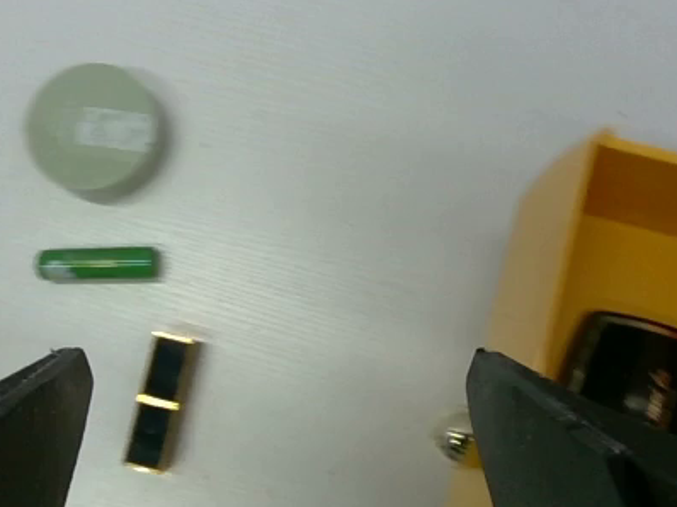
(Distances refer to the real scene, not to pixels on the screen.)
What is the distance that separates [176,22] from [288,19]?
2.73 inches

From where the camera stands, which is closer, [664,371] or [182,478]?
[664,371]

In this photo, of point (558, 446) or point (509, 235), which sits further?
point (509, 235)

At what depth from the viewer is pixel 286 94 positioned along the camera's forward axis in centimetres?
40.3

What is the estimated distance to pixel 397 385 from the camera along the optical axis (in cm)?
38.0

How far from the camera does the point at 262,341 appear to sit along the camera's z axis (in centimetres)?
38.1

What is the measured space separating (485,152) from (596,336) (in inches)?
6.17

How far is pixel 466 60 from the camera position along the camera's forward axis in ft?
1.343

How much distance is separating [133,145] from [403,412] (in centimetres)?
21.2

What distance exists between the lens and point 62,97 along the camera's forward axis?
14.56 inches

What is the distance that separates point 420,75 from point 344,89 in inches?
1.82

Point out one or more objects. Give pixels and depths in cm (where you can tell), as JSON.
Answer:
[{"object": "orange drawer", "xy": [545, 286]}, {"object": "green tube", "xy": [96, 264], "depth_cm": 36.8}, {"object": "black compact", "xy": [650, 368], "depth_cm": 26.9}]

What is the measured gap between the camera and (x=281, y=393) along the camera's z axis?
14.84 inches

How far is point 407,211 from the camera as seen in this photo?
1.296 ft

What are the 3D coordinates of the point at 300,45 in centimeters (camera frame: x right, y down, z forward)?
(-2.4, -12.6, 40.8)

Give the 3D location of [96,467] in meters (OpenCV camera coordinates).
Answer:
(-0.138, 0.122, 0.367)

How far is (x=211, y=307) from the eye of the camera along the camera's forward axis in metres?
0.383

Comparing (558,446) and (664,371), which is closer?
(558,446)
